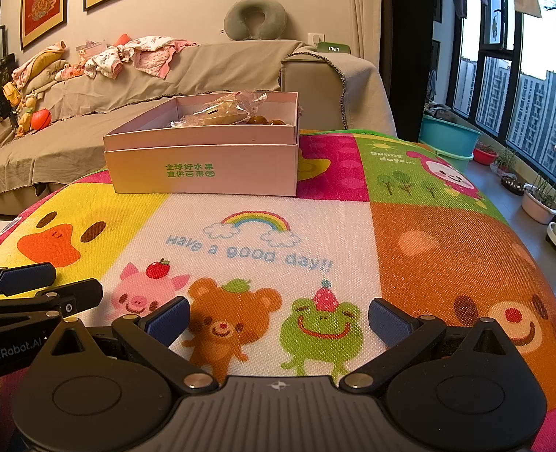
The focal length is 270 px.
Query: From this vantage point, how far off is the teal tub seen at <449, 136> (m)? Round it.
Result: 1.05 metres
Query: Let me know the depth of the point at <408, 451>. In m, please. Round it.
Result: 0.03 metres
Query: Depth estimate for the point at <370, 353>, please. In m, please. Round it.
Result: 0.12 metres
